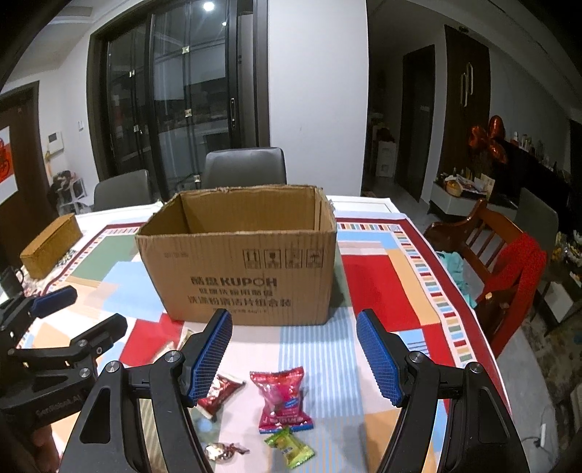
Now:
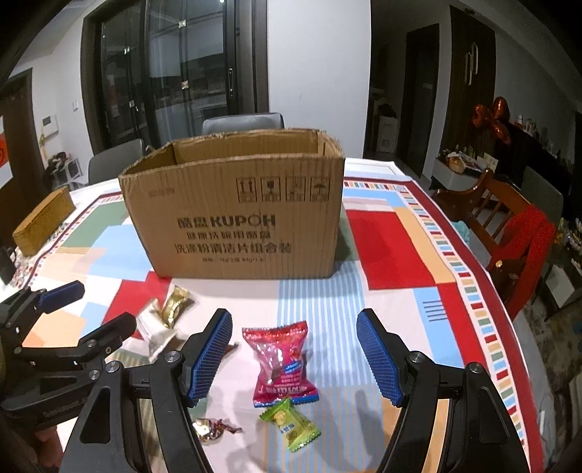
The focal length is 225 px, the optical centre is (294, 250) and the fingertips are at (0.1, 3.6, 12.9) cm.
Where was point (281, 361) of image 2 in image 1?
[282, 398]
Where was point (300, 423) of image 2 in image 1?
[297, 446]
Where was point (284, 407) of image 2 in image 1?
[285, 433]
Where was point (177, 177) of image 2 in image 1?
[190, 244]
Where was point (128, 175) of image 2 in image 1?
[144, 235]
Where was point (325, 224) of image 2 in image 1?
[319, 284]
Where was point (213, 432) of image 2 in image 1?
[226, 453]
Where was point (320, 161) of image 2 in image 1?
[315, 236]
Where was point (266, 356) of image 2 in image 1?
[269, 393]
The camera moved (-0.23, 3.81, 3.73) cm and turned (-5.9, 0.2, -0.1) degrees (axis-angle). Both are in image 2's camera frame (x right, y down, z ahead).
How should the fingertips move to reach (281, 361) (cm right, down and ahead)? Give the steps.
In image 1: (282, 398)
Lens distortion: too large to triangulate
Estimated depth: about 16.8 cm
Right of the camera: about -1.1 cm
Down from the camera: about 9.0 cm
From the fingertips = (right, down, depth) - fingertips = (-1.1, 9.0, 16.8) - (0.1, 3.6, 12.9) = (-1.2, 5.4, 3.9) cm
Between the fingers? no
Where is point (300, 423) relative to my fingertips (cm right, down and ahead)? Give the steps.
In image 1: (297, 446)
Lens distortion: too large to triangulate
Estimated depth: about 14.3 cm
Right of the camera: about 0.5 cm
Down from the camera: about 14.1 cm
From the fingertips = (right, down, depth) - fingertips = (0.5, 14.1, 14.3) - (0.1, 3.6, 12.9) = (0.4, 10.5, 1.4) cm
Between the fingers? no
